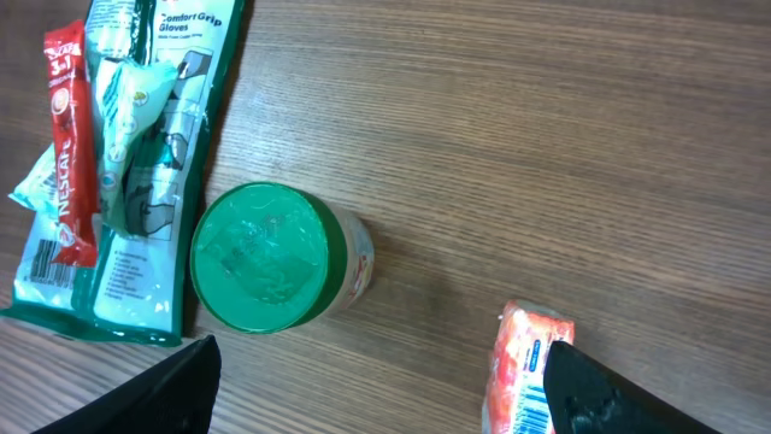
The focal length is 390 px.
1. If we keep only the pixel columns to the left of the package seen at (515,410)'s center, is the green lid's center kept?
yes
2. In a Cartesian frame with y pointing up over the image, would subtracting the y of the package from the y of the green lid give a negative or positive number?
positive
3. Scanning the photo from top to bottom, which of the package or the green lid would you reach last?
the package
4. After img = np.fliplr(img), which side of the green lid is the package on, right or left?
left
